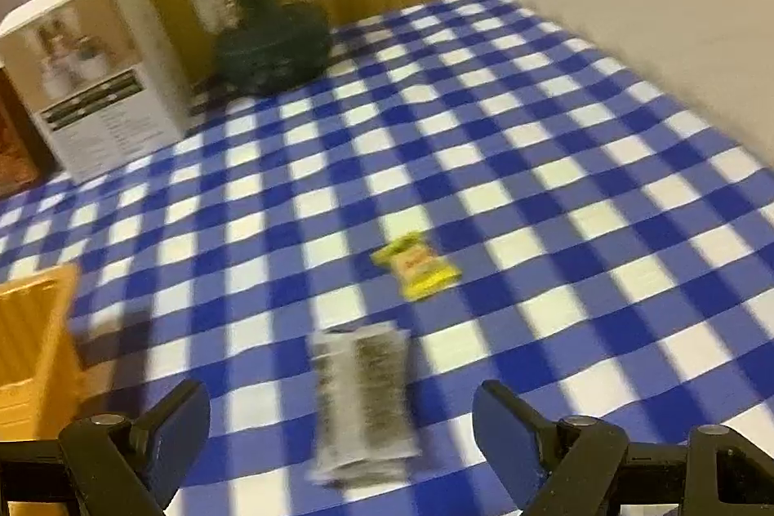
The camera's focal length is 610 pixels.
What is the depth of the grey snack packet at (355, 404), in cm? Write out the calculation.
Real size ≈ 4.3 cm
Opposite edges: (316, 407), (408, 402)
Apparent size = √((408 - 316)² + (407 - 402)²) = 92 px
Distance from the camera = focal length × real size / apparent size = 610 × 4.3 / 92 = 28.5 cm
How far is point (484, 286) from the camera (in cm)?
33.7
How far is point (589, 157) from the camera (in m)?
0.396
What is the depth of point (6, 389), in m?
0.382
